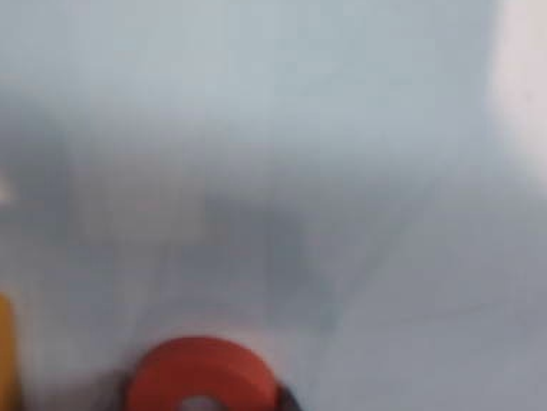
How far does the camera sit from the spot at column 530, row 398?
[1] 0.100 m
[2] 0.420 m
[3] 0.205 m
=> 1
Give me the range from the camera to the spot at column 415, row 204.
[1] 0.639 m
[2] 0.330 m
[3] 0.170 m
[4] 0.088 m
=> 4
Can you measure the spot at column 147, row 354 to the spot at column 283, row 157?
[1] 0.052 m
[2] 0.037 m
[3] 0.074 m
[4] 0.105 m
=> 2
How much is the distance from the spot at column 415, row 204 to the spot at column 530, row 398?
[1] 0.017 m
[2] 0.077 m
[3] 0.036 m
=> 3
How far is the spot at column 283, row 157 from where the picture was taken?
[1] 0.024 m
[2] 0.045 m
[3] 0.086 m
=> 3
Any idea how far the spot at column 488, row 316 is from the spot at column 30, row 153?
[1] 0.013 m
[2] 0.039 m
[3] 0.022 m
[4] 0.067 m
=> 4
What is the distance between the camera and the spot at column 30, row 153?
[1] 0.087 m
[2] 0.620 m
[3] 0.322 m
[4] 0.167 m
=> 1
